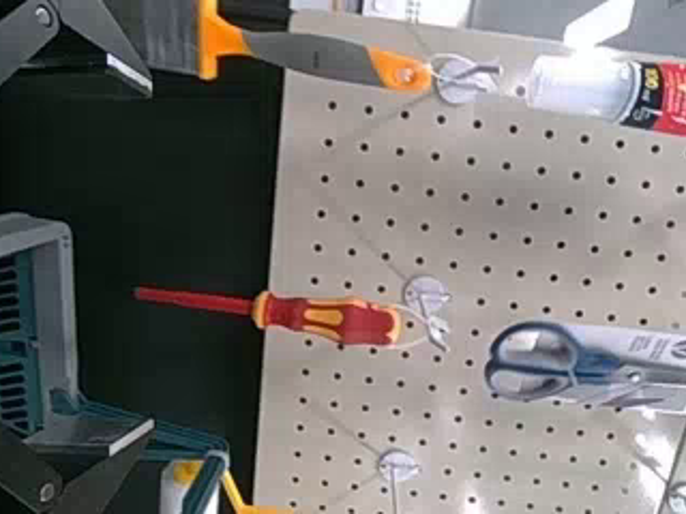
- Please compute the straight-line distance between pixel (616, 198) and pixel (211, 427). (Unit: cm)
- Approximately 42.5cm
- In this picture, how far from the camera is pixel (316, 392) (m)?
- Approximately 0.427m
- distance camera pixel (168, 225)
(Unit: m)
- Approximately 0.417m
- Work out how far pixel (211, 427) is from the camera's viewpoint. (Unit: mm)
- Approximately 464mm
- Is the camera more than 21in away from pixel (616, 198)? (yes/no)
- No
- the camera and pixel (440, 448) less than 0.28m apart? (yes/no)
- No
